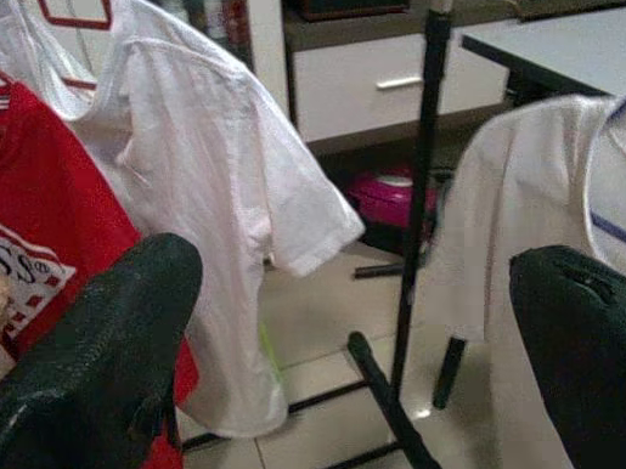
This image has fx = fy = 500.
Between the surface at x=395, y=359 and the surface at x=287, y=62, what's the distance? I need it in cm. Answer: 63.0cm
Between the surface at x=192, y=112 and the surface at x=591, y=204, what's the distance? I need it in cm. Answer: 30.1cm
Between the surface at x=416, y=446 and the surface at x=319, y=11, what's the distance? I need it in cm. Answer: 86.5cm
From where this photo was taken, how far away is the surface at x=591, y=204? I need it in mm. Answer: 336mm
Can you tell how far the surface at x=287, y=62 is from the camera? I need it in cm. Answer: 102.9cm
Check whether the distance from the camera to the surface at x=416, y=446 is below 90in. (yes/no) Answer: yes
